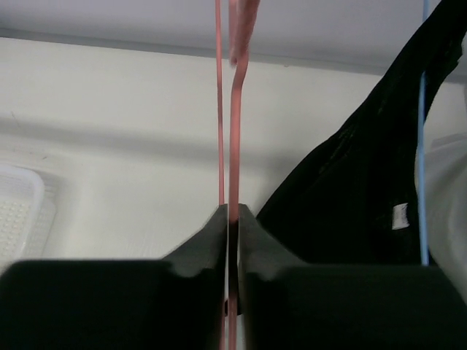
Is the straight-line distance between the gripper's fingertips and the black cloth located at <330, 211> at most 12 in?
yes
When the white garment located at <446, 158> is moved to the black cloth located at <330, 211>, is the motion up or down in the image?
down
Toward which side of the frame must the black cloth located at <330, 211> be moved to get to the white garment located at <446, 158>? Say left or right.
right
